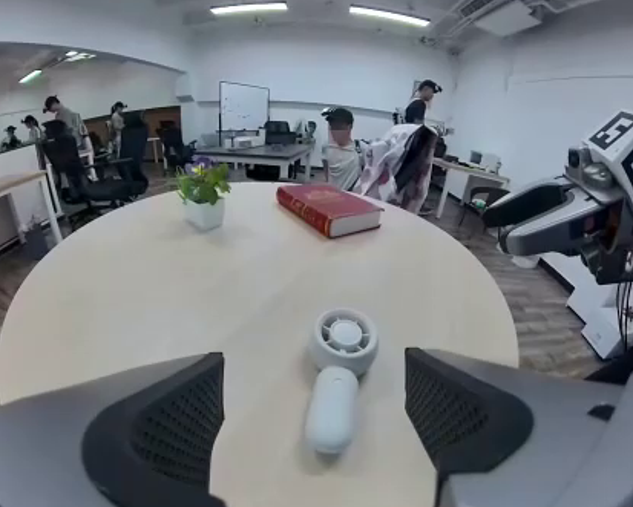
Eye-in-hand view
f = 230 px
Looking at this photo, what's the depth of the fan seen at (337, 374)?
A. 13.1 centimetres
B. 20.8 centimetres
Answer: B. 20.8 centimetres
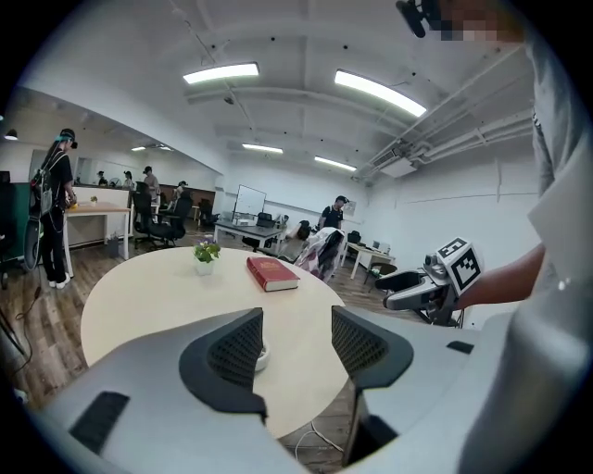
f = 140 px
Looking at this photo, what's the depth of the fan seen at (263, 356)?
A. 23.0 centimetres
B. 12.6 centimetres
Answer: A. 23.0 centimetres
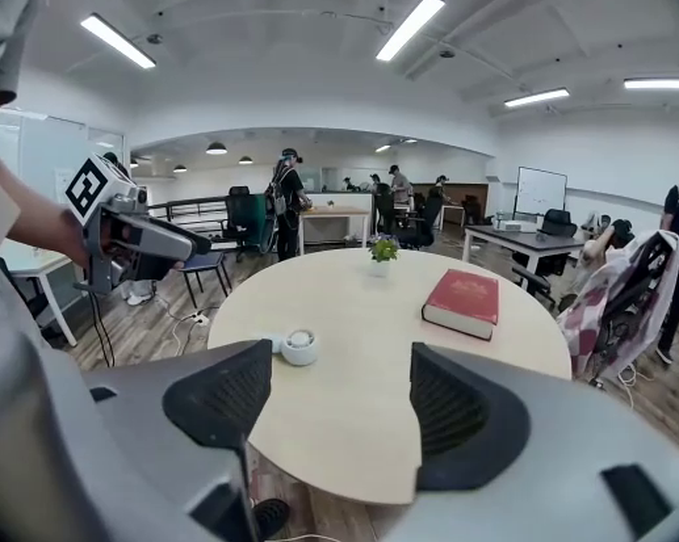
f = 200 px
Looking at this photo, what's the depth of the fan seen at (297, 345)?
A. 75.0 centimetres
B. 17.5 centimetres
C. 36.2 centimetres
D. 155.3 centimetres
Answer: C. 36.2 centimetres
